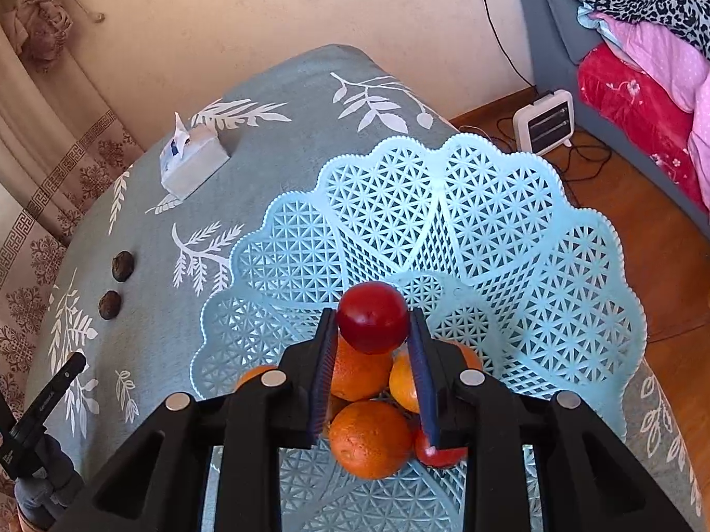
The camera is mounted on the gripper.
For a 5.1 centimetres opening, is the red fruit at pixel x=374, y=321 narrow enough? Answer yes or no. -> Yes.
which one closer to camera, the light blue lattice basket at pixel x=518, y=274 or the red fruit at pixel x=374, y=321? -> red fruit
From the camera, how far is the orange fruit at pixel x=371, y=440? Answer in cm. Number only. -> 11.6
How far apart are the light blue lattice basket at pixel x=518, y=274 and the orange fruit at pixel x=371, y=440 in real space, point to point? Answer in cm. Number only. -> 10.4
